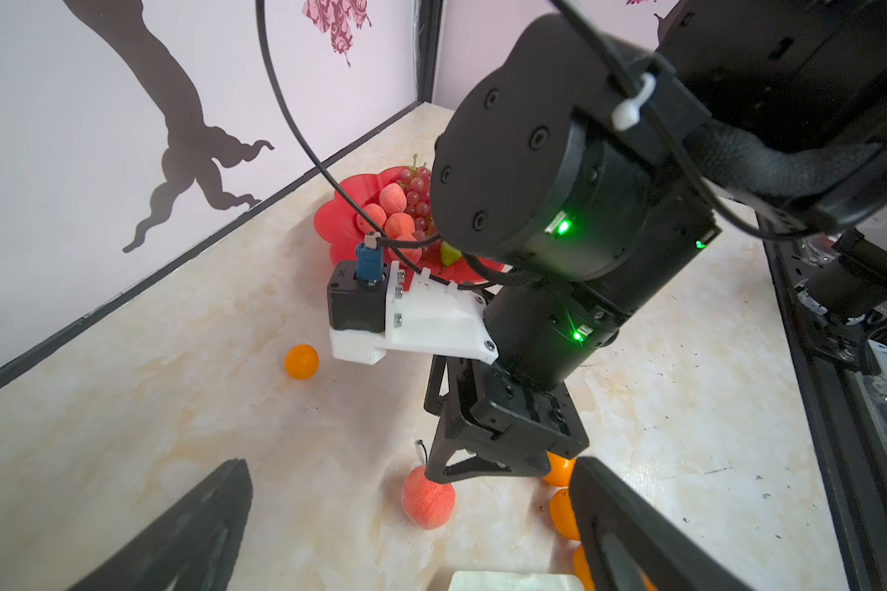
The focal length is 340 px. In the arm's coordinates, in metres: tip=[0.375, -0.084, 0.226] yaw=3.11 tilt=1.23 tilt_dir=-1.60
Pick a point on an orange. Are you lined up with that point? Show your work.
Orange: at (303, 356)
Going straight down, the gripper lands at: (399, 573)
Error right in the image ≈ -0.097 m
Error up in the image ≈ 0.154 m
Image right, in the arm's axes = (cos(yaw), sin(yaw)) = (cos(3.11), sin(3.11)) = (-1.000, 0.032)
Image up, in the arm's axes = (-sin(yaw), cos(yaw)) = (-0.032, -1.000)
Move = error right × image right + error up × image up = -0.097 × (-1.000, 0.032) + 0.154 × (-0.032, -1.000) = (0.092, -0.157) m
Goal = tip + move = (0.375, -0.084) + (0.092, -0.157) = (0.467, -0.241) m
Distance to move = √(0.092² + (-0.157)²) = 0.182 m
Lined up (within 0.02 m)? 0.182 ≥ 0.02, so no
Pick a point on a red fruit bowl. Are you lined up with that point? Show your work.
Red fruit bowl: at (336, 228)
Going straight down, the gripper lands at: (399, 573)
Error right in the image ≈ -0.088 m
Error up in the image ≈ 0.336 m
Image right, in the arm's axes = (cos(yaw), sin(yaw)) = (cos(3.11), sin(3.11)) = (-1.000, 0.032)
Image up, in the arm's axes = (-sin(yaw), cos(yaw)) = (-0.032, -1.000)
Move = error right × image right + error up × image up = -0.088 × (-1.000, 0.032) + 0.336 × (-0.032, -1.000) = (0.077, -0.339) m
Goal = tip + move = (0.375, -0.084) + (0.077, -0.339) = (0.452, -0.423) m
Distance to move = √(0.077² + (-0.339)²) = 0.348 m
Lined up (within 0.02 m)? 0.348 ≥ 0.02, so no
